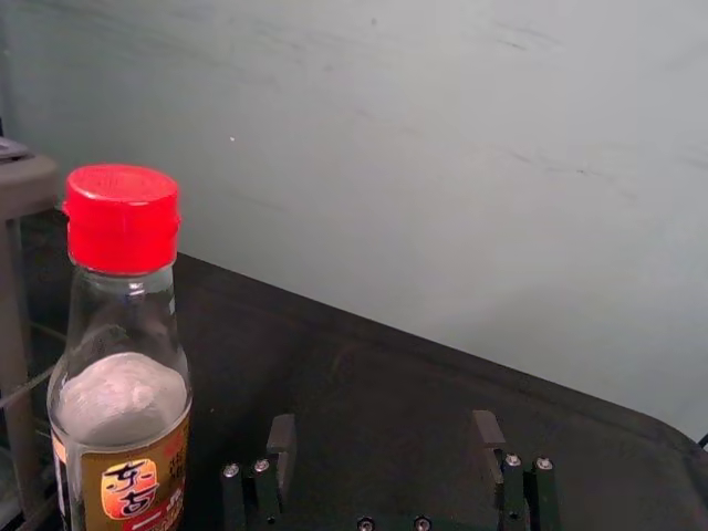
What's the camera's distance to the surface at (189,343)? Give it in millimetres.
approximately 318 millimetres
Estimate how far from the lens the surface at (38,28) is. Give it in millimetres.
approximately 674 millimetres
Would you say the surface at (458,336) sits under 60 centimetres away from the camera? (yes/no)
no
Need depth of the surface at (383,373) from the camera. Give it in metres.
approximately 0.341 metres
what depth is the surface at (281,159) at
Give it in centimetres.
approximately 67.2 centimetres
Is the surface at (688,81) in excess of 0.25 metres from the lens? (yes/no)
yes
